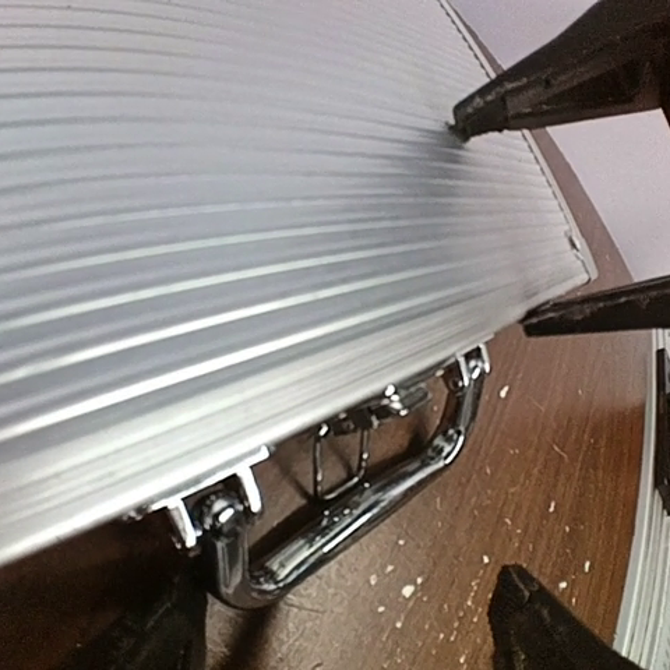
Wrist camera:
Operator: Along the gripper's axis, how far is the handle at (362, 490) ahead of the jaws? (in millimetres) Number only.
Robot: 39
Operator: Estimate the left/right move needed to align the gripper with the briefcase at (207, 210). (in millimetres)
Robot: left: 18
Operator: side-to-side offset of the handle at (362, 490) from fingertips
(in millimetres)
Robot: right: 4
